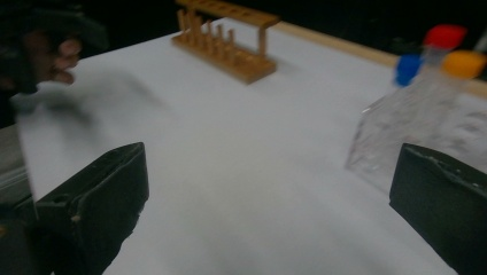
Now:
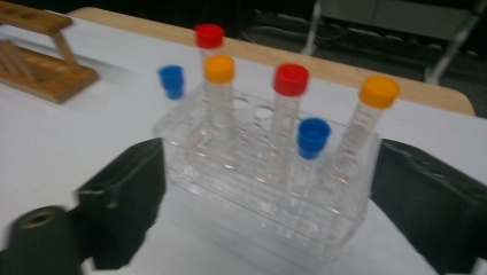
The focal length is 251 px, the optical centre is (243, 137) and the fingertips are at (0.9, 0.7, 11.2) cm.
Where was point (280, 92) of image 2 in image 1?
out of view
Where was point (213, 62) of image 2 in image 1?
[454, 58]
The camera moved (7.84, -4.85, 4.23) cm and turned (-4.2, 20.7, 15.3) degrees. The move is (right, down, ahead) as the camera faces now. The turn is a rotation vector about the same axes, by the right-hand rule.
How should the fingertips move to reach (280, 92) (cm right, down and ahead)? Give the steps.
Same point in image 1: out of view, so can't triangulate
Estimated depth ≈ 14.5 cm
Right of the camera = (x - centre x) × depth / focal length = (280 - 243) × 14.5 / 251 = 2.1 cm
Down from the camera = (y - centre y) × depth / focal length = (92 - 137) × 14.5 / 251 = -2.6 cm
Offset = (right, down, depth) - fingertips = (2.1, -2.6, 14.5) - (0.9, 0.7, 11.2) = (1.2, -3.3, 3.3) cm
Between the fingers? no
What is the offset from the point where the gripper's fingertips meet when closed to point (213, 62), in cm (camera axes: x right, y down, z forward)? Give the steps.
Same point in image 1: (454, 58)
Lens distortion: small
Corrected for the turn = (454, 58) rotated by (4.2, -20.7, -15.3) degrees = (311, 19)
Disparity in x = 311 - 213 = 98 px
Pixels from centre = 311 - 243 = 68 px
Depth = (focal length × move right - pixels from centre × move ahead) / disparity = (251 × 7.84 - 68 × 4.23) / 98 = (1967.84 - 287.64) / 98 = 1680.2 / 98 = 17.1 cm
Right of the camera = (x - centre x) × depth / focal length = (213 - 243) × 17.1 / 251 = -2.0 cm
Down from the camera = (y - centre y) × depth / focal length = (62 - 137) × 17.1 / 251 = -5.1 cm
Offset = (right, down, depth) - fingertips = (-2.0, -5.1, 17.1) - (0.9, 0.7, 11.2) = (-2.9, -5.8, 5.9) cm
Between the fingers? no
